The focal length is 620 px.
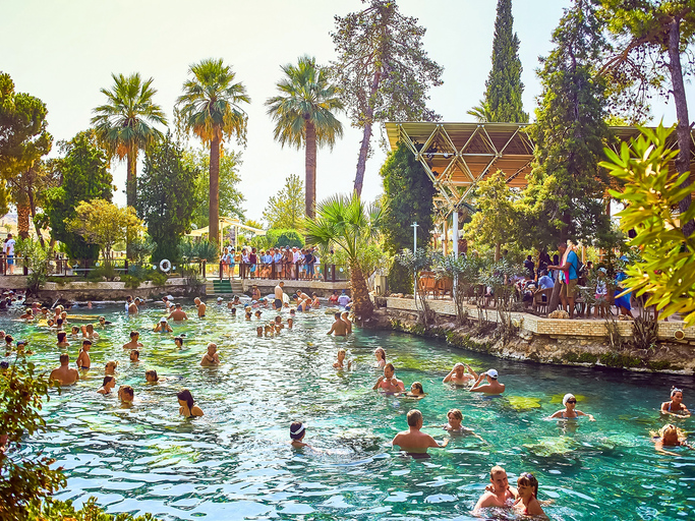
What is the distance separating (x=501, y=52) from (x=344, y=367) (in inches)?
1095

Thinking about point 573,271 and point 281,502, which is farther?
point 573,271

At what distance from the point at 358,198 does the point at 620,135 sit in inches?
383

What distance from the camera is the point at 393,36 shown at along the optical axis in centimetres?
3691

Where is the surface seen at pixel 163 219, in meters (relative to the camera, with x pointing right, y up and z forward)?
(-10.90, 2.44, 36.79)

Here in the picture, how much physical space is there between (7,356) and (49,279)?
50.1ft

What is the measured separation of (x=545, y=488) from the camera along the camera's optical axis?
343 inches

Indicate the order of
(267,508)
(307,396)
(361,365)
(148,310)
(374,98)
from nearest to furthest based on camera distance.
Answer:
(267,508), (307,396), (361,365), (148,310), (374,98)

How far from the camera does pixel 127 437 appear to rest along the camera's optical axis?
36.1 feet

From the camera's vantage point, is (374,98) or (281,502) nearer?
(281,502)

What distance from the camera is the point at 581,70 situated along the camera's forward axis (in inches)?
686

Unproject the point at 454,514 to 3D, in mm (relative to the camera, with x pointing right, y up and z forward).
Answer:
(1379, -3276, 7972)

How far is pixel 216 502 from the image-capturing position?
8.37m

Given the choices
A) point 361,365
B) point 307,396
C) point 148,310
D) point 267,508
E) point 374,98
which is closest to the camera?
point 267,508

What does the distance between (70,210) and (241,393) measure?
82.1 ft

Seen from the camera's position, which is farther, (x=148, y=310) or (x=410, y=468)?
(x=148, y=310)

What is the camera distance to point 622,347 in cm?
1558

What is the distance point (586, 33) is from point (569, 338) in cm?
877

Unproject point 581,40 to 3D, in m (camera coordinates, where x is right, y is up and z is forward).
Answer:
(6.73, 6.33, 17.71)

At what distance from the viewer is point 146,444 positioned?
417 inches

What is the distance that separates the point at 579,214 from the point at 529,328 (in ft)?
11.6

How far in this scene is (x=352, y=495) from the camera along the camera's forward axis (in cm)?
862

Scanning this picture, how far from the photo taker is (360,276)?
79.5 feet
